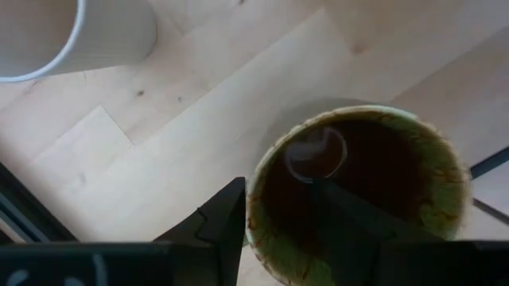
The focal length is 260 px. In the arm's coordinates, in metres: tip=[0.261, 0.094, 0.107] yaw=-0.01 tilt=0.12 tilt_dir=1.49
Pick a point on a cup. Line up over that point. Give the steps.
Cup: pixel (82, 40)
Spot straight below the gripper: (267, 137)
Gap right in the image ≈ -0.087 m
Gap up in the image ≈ 0.064 m
Image right, in the arm's axes = (cos(yaw), sin(yaw)) = (cos(-0.01), sin(-0.01)) = (1.000, -0.010)
Image up, in the arm's axes = (-sin(yaw), cos(yaw)) = (0.010, 1.000)
Move = gap right × image right + gap up × image up = -0.087 × (1.000, -0.010) + 0.064 × (0.010, 1.000) = (-0.086, 0.065) m
Goal = tip + move = (0.261, 0.094) + (-0.086, 0.065) = (0.175, 0.159) m
Distance to move = √((-0.086)² + 0.065²) = 0.108 m
Lined up before moving (within 0.02 m)? 0.108 ≥ 0.02, so no
